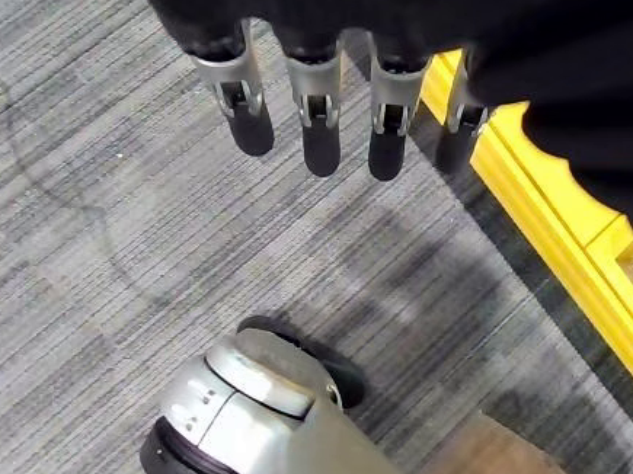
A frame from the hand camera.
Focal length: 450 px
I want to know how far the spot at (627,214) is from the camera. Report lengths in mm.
58 mm
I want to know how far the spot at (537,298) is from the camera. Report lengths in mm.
612 mm
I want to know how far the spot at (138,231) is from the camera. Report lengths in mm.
586 mm
